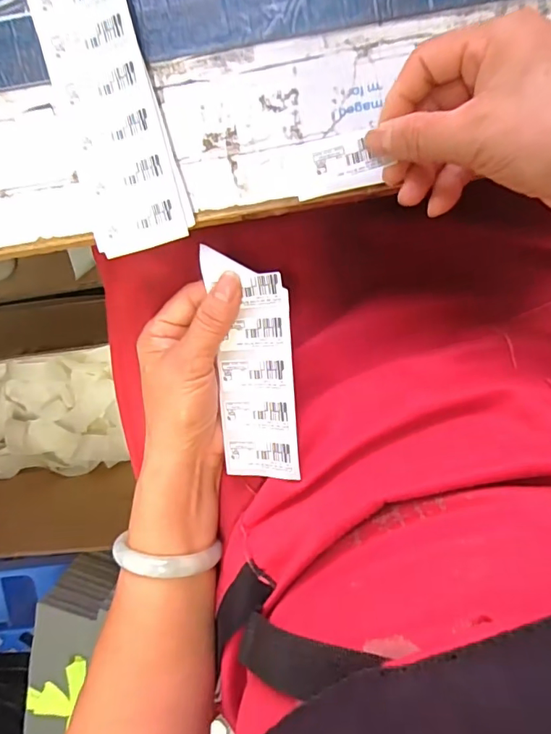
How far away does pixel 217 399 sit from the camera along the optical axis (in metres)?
0.309

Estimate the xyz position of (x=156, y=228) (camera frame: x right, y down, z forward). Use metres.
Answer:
(-0.069, -0.081, 0.279)

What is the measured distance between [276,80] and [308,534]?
0.848 ft

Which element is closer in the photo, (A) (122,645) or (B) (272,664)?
(B) (272,664)

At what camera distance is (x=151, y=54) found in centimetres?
27.4

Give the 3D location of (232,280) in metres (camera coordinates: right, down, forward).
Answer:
(-0.026, -0.051, 0.285)

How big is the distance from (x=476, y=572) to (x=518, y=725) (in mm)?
62

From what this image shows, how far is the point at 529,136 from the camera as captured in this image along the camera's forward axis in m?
0.204

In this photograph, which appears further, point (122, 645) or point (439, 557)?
point (122, 645)

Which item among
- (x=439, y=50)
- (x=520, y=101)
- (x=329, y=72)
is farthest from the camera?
(x=329, y=72)

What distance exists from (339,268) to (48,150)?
21.7 cm

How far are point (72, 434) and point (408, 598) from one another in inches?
37.43

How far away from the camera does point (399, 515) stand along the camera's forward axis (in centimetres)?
25.2

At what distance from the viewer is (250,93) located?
27.9 centimetres

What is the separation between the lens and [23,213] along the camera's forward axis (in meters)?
0.292

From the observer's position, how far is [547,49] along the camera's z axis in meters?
0.201

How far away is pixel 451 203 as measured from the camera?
0.262m

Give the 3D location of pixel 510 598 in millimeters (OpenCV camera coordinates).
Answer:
(92, 90, 196)

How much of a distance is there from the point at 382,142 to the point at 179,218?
11.8 cm

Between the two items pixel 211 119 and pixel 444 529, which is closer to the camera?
pixel 444 529

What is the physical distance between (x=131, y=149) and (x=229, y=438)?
0.184m

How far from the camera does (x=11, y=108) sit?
0.282 meters

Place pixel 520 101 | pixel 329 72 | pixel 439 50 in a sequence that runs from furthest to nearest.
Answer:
pixel 329 72 > pixel 439 50 > pixel 520 101
